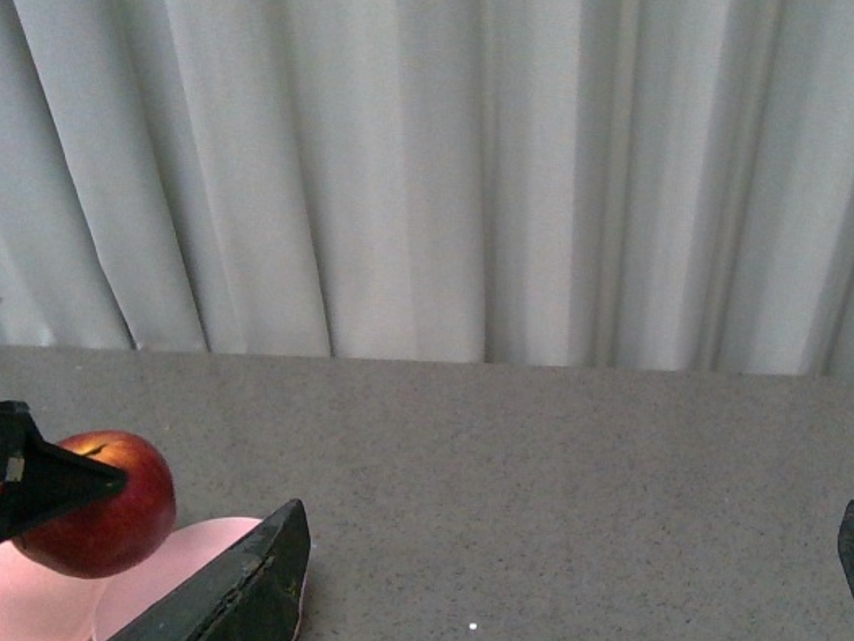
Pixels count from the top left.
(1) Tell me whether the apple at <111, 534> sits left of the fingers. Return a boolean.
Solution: True
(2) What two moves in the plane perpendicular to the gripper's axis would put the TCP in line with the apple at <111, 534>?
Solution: 0.212 meters left, 0.168 meters down.
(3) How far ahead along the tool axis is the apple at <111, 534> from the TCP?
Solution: 0.166 meters.
